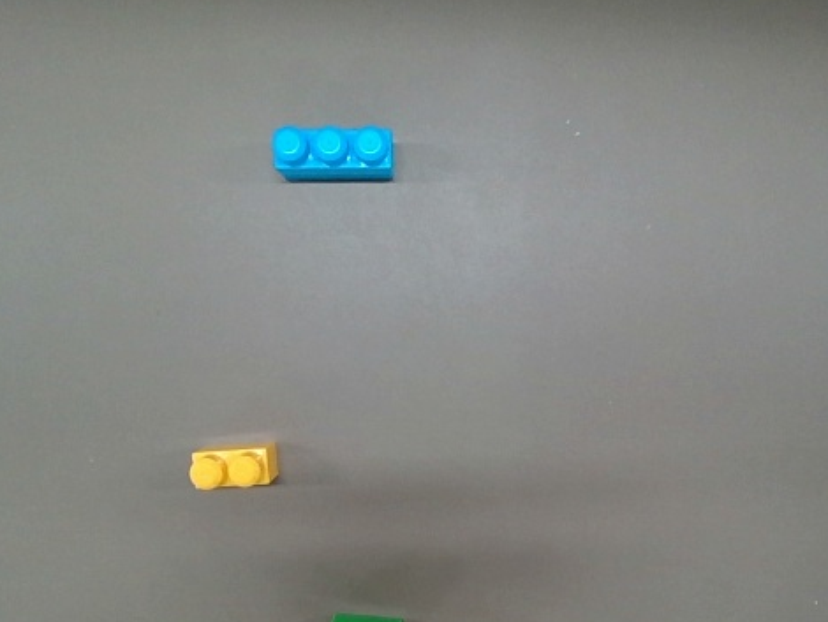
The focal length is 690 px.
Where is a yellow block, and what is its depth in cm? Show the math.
Location: (245, 466)
Endpoints: (188, 472), (276, 463)
Size in the image = √((276 - 188)² + (472 - 463)²) = 88 px
Physical size ≈ 7.0 cm
Depth = focal length × physical size / size in the image = 690 × 7.0 / 88 = 54.9 cm
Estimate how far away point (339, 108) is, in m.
0.578
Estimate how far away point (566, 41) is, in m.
0.577
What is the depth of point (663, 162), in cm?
59.1
